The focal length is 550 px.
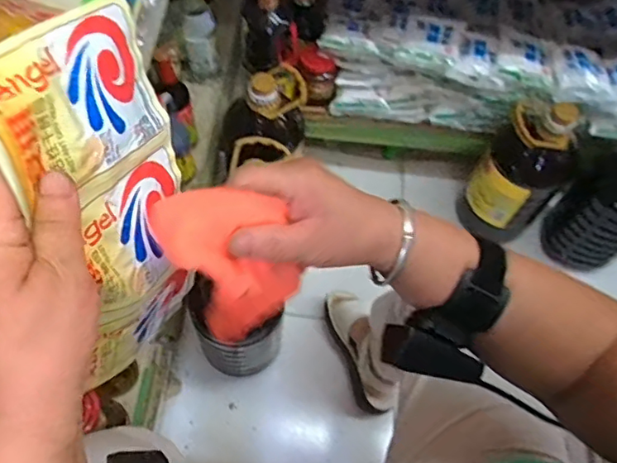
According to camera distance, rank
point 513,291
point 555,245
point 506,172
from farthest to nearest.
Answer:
point 555,245
point 506,172
point 513,291

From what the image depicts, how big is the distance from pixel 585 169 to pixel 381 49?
41.5 cm

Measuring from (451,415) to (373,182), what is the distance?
790 mm

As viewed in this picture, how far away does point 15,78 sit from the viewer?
23.2 centimetres

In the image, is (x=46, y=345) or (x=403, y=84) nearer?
(x=46, y=345)

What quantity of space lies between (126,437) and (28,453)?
0.40 m

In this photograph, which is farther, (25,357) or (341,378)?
(341,378)

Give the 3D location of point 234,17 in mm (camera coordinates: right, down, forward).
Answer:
(-165, -475, 1231)

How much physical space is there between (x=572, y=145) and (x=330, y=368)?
58.4 cm

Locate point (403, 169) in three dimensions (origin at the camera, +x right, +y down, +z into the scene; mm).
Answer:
(212, -140, 1262)

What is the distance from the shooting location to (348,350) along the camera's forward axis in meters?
1.02

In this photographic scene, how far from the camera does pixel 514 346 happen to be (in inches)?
15.07

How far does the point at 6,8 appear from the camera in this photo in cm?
57.8

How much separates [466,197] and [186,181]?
556 millimetres

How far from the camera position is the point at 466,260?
370 millimetres

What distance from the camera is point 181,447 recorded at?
936mm

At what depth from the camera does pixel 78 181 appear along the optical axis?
271 millimetres

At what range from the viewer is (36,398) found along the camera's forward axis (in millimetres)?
227

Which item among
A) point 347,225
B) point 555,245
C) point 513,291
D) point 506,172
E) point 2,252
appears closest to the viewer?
point 2,252

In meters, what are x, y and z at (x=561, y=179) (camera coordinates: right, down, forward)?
(0.444, -0.090, 0.999)

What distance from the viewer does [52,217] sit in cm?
24.2

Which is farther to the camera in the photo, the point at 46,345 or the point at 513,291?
the point at 513,291

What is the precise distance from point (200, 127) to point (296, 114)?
25.6 cm
